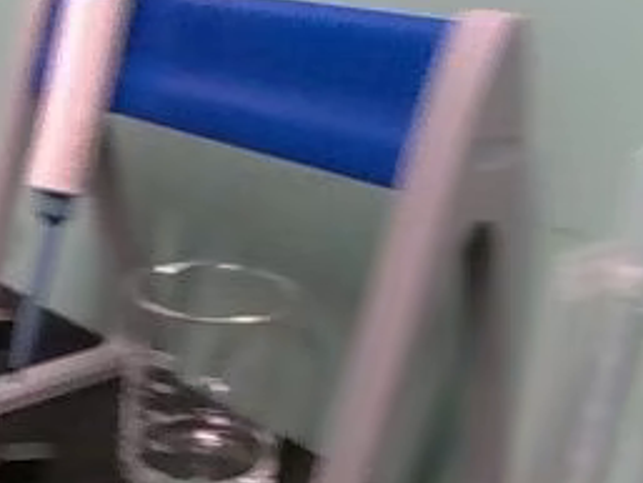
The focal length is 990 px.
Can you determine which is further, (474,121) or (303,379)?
(303,379)

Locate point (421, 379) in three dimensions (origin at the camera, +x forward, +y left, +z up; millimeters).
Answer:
(553, -53, -76)

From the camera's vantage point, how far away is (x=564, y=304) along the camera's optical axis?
40.5cm

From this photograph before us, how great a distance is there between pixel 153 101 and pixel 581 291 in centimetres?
22.3

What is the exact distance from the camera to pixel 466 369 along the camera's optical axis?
1.577 ft

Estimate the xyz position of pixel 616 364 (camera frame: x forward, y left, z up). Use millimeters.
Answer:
(461, -129, -56)

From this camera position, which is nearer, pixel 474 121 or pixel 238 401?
pixel 474 121

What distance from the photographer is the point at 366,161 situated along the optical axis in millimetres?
419

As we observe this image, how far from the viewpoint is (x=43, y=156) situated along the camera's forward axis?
0.501 m

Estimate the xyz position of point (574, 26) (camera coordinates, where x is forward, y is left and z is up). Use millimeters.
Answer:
(467, -107, 92)

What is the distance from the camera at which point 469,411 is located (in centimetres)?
49.1

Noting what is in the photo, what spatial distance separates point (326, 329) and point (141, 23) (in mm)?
212

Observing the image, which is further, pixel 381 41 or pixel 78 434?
pixel 78 434

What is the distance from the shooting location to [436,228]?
392mm

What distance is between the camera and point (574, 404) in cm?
43.5

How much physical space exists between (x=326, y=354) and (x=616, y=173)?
212 mm

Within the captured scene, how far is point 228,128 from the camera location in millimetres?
465

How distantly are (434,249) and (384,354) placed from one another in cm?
4.5

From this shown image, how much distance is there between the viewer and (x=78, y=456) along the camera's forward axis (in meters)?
0.556

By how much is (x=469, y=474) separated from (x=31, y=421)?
0.265m

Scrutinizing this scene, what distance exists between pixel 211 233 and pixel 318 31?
9.39 inches
